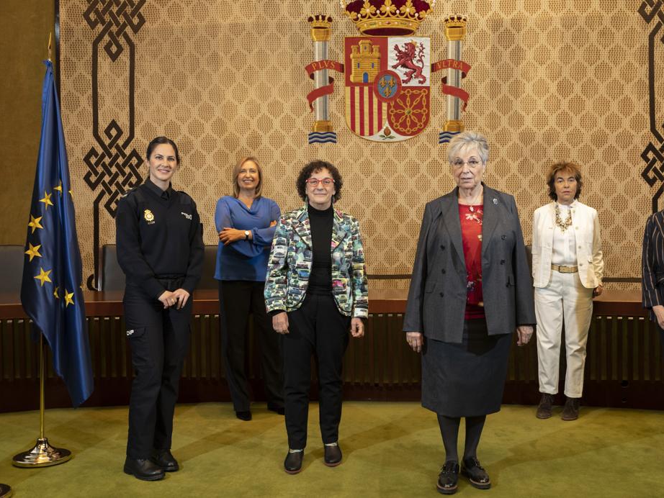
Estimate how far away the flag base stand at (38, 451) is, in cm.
350.4
